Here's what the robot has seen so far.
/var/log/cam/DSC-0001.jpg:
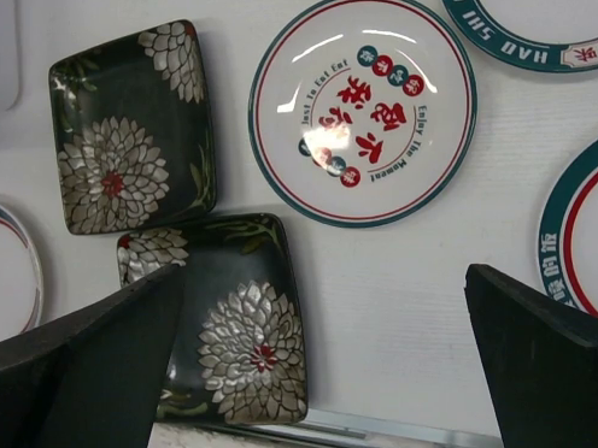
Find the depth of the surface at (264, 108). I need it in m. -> 0.438
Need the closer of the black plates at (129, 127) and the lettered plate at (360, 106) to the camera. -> lettered plate
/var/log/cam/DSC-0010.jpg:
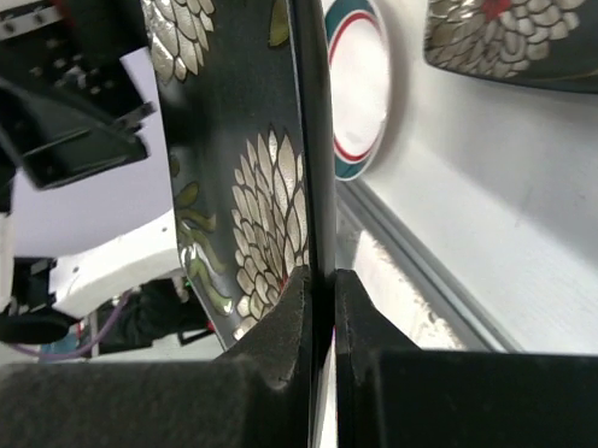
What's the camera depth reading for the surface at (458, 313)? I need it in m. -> 0.380
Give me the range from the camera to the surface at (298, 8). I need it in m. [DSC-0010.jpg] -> 0.109
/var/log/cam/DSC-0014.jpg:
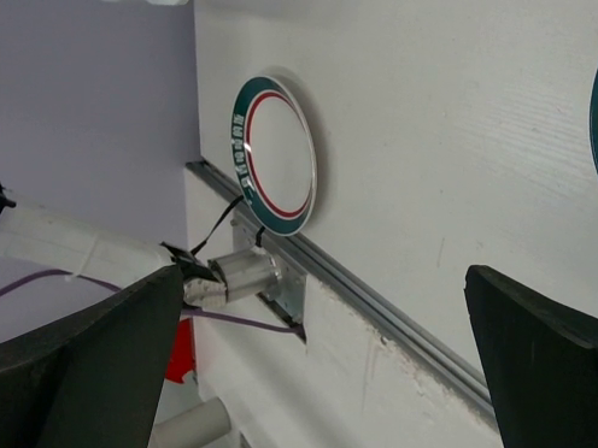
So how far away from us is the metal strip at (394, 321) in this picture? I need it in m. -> 0.492
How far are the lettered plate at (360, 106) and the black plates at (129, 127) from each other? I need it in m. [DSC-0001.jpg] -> 0.245
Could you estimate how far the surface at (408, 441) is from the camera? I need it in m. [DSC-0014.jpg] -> 0.512
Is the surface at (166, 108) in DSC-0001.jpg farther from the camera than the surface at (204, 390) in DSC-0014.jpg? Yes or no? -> no
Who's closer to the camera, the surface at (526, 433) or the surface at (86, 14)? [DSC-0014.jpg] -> surface at (526, 433)
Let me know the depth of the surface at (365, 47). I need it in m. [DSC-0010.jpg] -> 0.488
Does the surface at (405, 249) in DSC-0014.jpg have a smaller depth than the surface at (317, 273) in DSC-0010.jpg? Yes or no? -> no
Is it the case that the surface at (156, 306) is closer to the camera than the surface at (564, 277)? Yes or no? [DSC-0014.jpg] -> yes
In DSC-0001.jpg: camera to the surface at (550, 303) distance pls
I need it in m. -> 0.104
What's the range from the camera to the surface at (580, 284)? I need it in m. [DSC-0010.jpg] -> 0.269
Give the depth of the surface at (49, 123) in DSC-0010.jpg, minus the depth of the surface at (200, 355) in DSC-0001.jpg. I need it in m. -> -0.202
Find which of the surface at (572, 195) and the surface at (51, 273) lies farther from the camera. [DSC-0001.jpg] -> surface at (51, 273)
